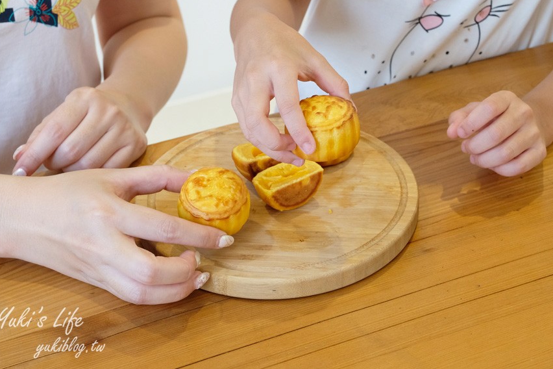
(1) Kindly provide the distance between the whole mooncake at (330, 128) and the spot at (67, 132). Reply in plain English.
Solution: approx 19.3 cm
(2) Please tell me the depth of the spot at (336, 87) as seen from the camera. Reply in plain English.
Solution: 64.9 cm, roughly.
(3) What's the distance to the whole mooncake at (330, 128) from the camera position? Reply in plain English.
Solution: 66.8 cm or so.
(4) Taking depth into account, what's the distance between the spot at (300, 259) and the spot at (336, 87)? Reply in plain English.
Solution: About 12.3 cm apart.
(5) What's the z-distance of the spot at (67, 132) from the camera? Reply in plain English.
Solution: Looks like 68.1 cm.
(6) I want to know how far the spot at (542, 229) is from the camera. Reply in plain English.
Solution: I'd estimate 64.7 cm.
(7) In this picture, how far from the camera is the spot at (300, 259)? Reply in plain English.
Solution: Roughly 61.8 cm from the viewpoint.
